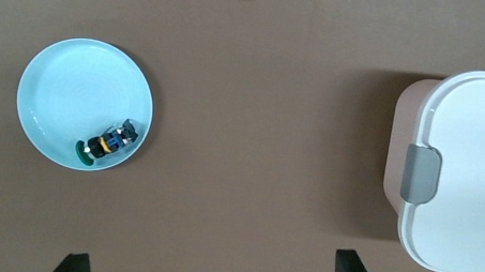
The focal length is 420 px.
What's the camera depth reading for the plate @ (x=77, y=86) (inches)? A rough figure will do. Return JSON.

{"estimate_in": 23}

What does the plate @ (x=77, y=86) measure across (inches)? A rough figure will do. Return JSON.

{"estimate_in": 7}

